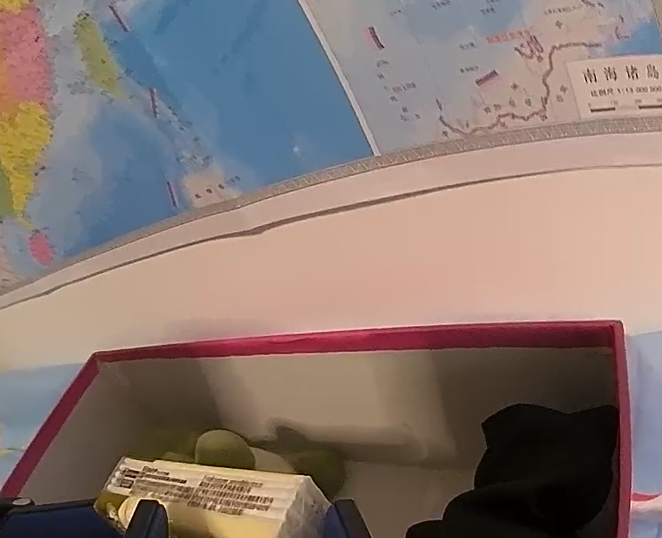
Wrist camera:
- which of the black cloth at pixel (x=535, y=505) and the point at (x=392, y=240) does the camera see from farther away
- the point at (x=392, y=240)
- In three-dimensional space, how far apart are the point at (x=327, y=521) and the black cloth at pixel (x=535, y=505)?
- 5.8 cm
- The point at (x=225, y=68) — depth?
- 20.1 cm
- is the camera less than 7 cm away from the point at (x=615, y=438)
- no
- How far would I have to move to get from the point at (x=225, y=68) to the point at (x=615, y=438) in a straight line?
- 20.5 cm
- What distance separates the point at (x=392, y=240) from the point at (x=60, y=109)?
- 20.0 cm
